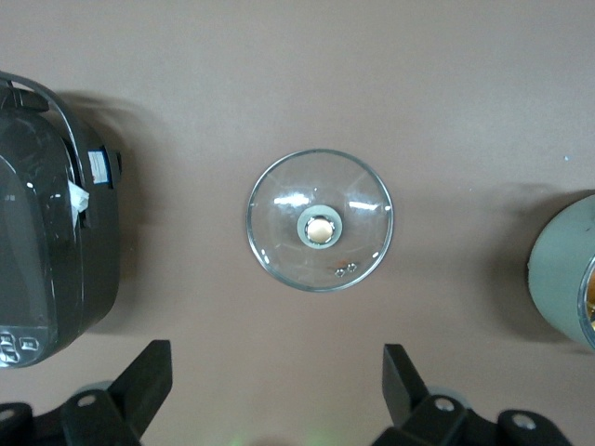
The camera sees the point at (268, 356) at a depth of 25.5 inches.
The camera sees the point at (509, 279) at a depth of 23.7 inches.
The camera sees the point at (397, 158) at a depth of 22.5 inches.
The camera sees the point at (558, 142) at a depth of 21.9 inches.
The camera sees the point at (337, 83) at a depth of 21.8 inches.
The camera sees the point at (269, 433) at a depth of 26.7 inches.
